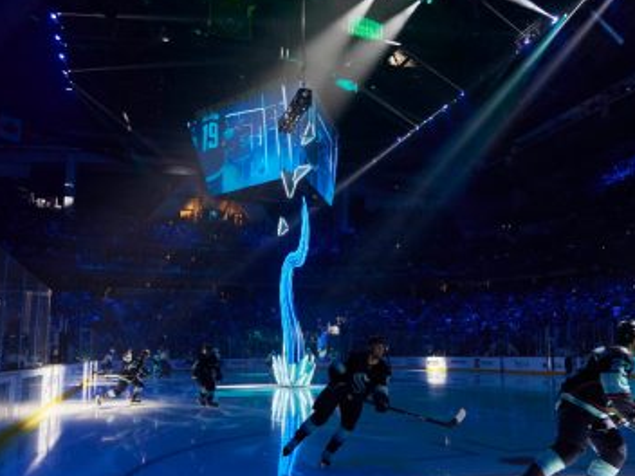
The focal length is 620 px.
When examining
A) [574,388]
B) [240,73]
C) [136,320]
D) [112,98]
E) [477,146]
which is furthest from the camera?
[136,320]

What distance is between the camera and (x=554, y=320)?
3067cm

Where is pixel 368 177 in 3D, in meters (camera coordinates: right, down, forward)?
(3.33, -3.70, 39.16)

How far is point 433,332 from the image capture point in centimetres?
3195

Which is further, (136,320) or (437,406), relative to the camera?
(136,320)

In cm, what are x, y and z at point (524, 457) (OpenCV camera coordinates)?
(254, 269, 731)

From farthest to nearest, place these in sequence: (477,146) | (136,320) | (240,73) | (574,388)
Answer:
(136,320), (477,146), (240,73), (574,388)

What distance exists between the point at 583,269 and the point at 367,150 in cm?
1571

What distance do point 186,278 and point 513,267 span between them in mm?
20099

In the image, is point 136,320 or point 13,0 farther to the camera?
point 136,320

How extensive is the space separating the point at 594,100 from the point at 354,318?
59.8ft

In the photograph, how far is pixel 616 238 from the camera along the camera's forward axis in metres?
32.1

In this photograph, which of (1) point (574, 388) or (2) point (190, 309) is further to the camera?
(2) point (190, 309)

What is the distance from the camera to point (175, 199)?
40.3 metres

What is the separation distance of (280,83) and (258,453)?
33.0 ft

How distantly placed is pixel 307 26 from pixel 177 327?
25.1m

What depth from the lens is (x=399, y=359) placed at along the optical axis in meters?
33.6

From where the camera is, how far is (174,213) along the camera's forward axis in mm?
40532

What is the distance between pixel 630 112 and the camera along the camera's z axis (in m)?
26.4

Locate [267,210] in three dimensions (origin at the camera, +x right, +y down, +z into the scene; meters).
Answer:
(-2.98, -1.66, 39.51)

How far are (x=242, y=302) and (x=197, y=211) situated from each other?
6778mm

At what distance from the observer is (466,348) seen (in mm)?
30396

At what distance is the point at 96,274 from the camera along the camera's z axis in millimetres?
36642
